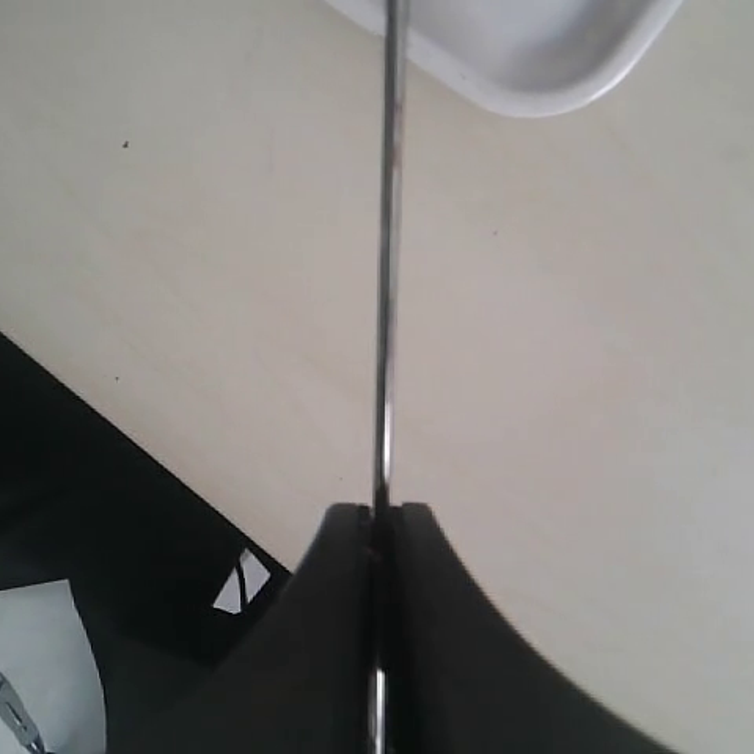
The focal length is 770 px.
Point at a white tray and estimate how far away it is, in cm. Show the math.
Location: (531, 58)
Edge pixels: (410, 58), (640, 58)
Size in pixels = 640 - 410 = 230 px
True size ≈ 6.0 cm
Distance from the camera = focal length × true size / size in pixels = 770 × 6.0 / 230 = 20.1 cm
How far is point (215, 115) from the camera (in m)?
0.238
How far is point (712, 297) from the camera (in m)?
0.227
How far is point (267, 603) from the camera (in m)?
0.411
